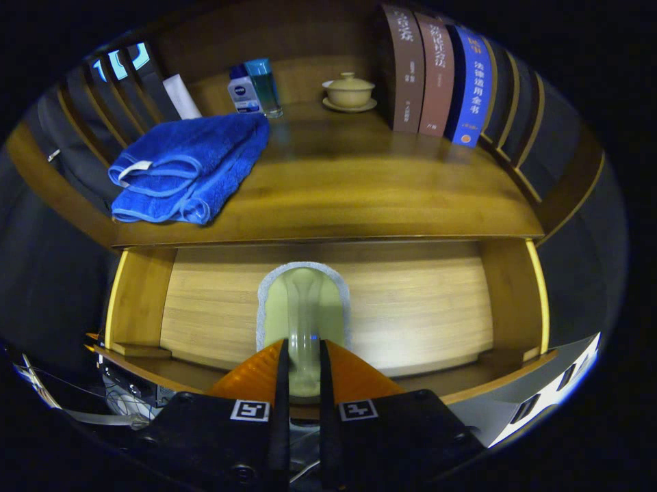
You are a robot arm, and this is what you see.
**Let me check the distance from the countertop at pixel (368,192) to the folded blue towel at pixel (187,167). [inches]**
7.0 inches

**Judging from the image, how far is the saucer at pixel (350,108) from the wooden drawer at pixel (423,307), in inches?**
13.7 inches

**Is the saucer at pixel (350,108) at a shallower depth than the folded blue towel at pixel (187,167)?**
No

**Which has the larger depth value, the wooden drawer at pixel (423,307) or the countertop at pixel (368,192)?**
The wooden drawer

